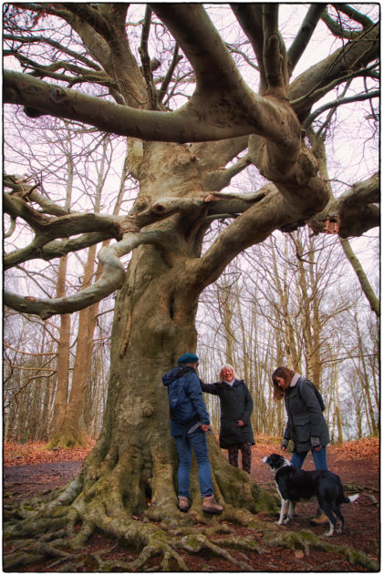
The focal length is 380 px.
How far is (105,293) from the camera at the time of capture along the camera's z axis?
133 inches

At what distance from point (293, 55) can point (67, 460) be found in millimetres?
10133

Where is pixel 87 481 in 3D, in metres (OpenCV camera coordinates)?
(-1.16, 2.18, 4.28)

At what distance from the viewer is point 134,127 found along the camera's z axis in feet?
7.92

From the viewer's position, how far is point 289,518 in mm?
3977

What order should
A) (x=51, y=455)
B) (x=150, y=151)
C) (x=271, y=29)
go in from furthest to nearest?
1. (x=51, y=455)
2. (x=150, y=151)
3. (x=271, y=29)

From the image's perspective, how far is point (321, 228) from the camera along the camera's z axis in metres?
4.89

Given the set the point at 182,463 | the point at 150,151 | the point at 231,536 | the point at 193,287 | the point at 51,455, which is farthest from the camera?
the point at 51,455

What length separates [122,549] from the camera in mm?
3352

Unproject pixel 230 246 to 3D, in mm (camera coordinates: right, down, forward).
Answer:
(469, -497, 4605)

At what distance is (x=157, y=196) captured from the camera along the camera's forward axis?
5.57 m

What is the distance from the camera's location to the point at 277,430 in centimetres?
1625

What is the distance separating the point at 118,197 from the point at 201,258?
9.99m

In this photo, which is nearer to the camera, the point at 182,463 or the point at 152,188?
the point at 182,463

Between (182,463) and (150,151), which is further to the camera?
(150,151)

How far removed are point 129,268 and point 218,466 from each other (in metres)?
2.85

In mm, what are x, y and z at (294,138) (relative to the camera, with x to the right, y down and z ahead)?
(869, -1259, 3225)

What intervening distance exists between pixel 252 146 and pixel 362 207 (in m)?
1.60

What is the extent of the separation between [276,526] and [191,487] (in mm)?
971

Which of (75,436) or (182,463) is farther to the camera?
(75,436)

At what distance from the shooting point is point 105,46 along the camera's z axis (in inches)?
252

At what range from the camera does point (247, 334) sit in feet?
66.1

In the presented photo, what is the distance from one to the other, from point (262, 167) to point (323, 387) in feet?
75.4
